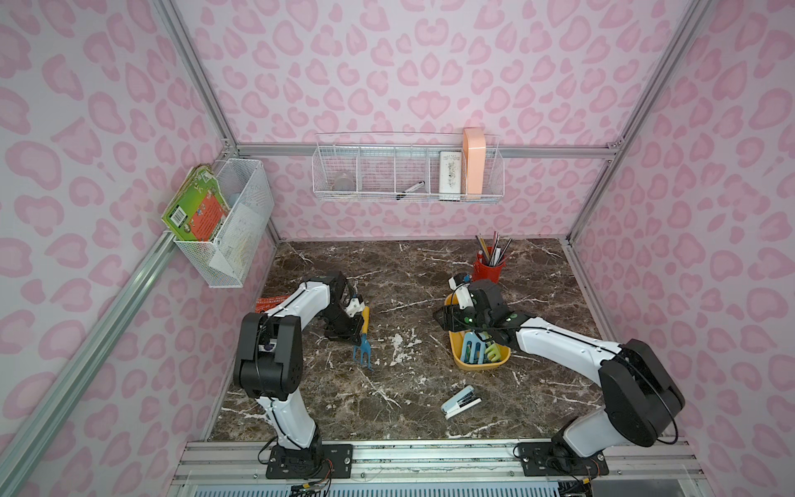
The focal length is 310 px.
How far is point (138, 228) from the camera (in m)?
0.660
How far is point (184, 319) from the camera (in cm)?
78.3
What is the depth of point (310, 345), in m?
0.953
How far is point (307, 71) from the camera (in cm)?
82.3
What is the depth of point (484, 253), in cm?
105.0
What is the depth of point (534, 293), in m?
1.066
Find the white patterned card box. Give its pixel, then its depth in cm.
(450, 162), 93.2 cm
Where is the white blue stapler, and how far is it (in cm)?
(461, 402), 81.9 cm
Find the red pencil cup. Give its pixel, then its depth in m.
(495, 272), 1.050 m
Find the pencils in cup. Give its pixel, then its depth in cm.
(494, 255), 104.7 cm
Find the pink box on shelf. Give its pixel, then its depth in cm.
(474, 140), 83.1 cm
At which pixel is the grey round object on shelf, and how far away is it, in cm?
(343, 184), 98.1 cm
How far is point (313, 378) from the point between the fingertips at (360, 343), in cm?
16.2
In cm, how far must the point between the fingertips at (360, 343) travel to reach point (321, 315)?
18.8
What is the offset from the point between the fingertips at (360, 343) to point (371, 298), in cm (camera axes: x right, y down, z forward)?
1.3, -11.7, 15.2
